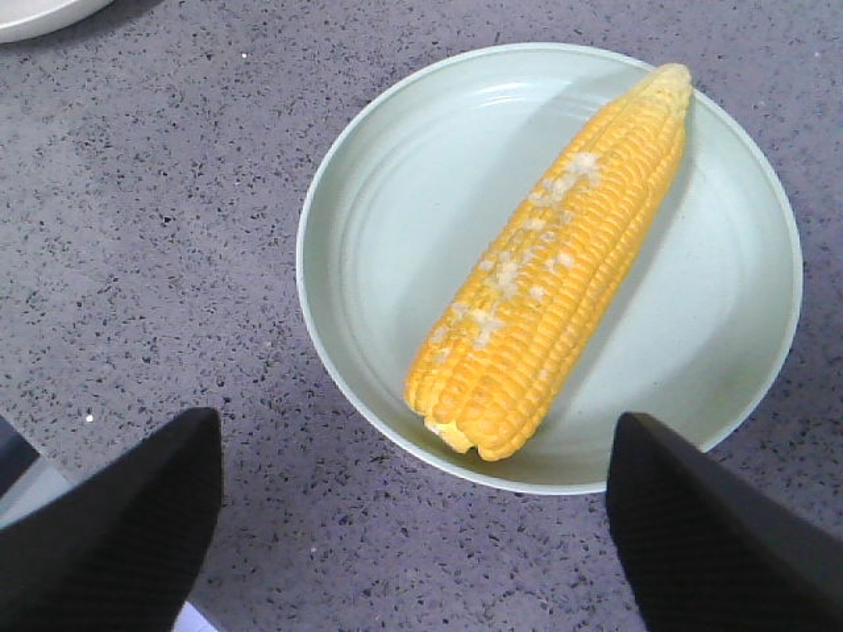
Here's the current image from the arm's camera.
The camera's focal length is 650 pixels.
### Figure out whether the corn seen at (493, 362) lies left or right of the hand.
I'd say right.

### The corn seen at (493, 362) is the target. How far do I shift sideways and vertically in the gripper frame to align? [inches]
It's 1.0 in to the right and 1.2 in down in the gripper's frame.

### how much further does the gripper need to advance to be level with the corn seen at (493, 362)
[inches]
Close to 3.7 in.

